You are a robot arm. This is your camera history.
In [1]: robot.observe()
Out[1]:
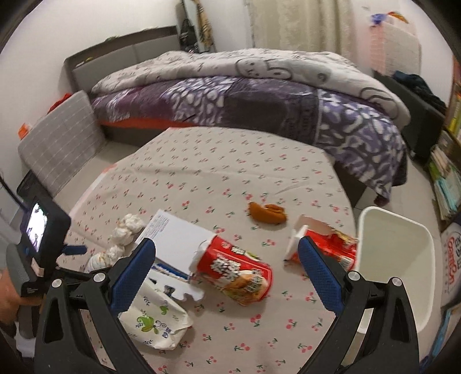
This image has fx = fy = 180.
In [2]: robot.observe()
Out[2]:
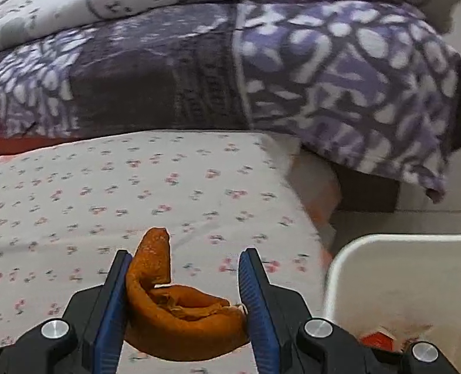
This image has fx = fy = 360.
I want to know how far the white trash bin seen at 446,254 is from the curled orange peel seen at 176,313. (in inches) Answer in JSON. {"value_in": 11.0}
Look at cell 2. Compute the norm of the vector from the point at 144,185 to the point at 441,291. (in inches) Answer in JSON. {"value_in": 13.4}
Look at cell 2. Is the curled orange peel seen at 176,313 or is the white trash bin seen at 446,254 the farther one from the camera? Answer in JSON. {"value": "white trash bin"}
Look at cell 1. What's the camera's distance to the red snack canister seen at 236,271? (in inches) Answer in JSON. {"value_in": 6.6}
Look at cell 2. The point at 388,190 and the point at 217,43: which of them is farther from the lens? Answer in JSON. {"value": "point at 388,190"}
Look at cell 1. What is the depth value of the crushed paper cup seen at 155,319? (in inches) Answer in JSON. {"value_in": 6.0}
